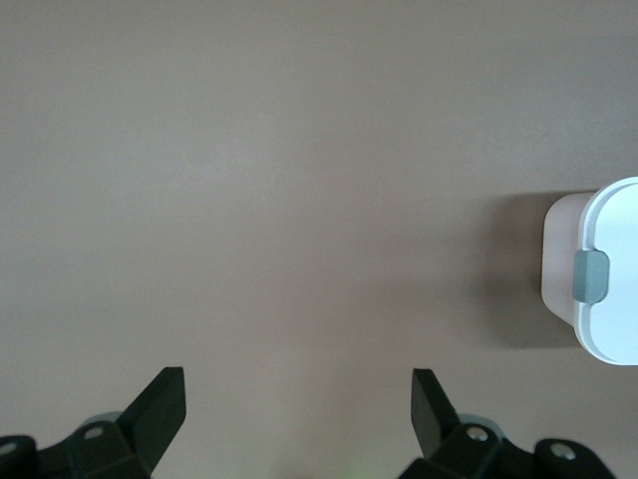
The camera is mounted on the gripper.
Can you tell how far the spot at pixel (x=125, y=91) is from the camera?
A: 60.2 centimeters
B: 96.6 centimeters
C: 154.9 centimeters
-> A
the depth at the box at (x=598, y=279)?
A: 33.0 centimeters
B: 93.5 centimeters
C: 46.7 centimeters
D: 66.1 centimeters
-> C
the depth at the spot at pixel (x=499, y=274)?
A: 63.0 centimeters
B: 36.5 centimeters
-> A
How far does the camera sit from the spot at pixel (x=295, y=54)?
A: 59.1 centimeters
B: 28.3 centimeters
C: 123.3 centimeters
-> A
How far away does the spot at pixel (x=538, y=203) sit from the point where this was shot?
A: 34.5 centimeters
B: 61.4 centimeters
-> B
